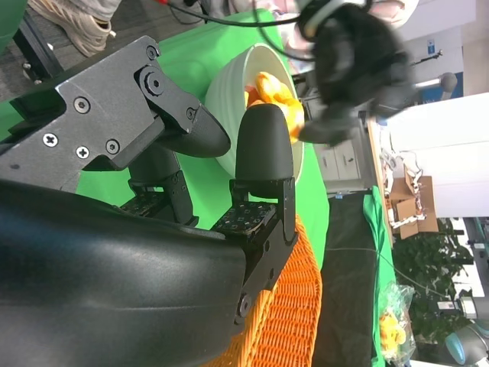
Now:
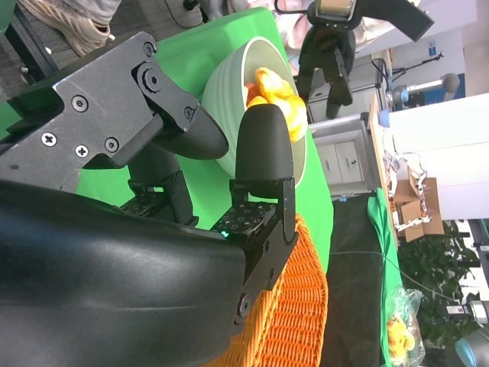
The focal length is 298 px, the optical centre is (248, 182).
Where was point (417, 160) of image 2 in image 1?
[413, 158]
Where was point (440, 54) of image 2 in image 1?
[439, 53]
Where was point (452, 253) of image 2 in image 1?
[446, 250]
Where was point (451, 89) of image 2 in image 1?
[448, 89]
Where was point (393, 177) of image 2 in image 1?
[389, 174]
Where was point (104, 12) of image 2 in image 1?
[105, 9]
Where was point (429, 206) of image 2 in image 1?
[424, 204]
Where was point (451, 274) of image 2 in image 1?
[444, 271]
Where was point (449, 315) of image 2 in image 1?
[440, 310]
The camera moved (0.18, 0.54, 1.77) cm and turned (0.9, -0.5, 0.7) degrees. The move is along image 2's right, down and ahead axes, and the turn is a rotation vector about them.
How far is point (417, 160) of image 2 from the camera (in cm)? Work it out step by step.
In image 1: (413, 158)
Lens distortion: small
With the camera's turn undone = (413, 158) rotated by (-0.9, 0.5, -0.7) degrees = (416, 161)
Shift in x = 416 - 417 = -1 px, too small to triangulate
Estimated depth: about 211.9 cm
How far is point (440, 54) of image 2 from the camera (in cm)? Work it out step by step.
In image 1: (439, 53)
Lens distortion: small
With the camera's turn undone = (439, 53) rotated by (-0.9, 0.5, -0.7) degrees = (440, 55)
Shift in y = 55 - 54 = 1 px, too small to triangulate
Estimated depth: about 367.7 cm
